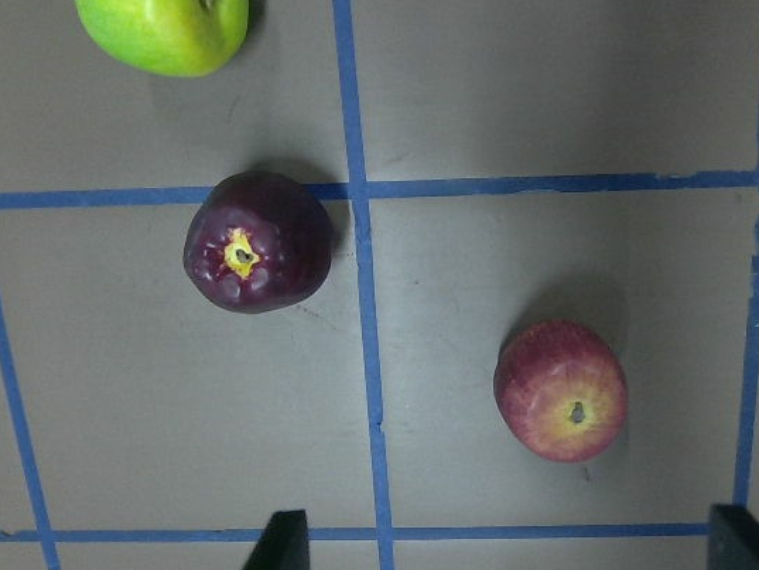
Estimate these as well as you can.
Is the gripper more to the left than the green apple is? no
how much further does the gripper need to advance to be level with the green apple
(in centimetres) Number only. 16.3
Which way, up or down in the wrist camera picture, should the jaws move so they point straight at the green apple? up
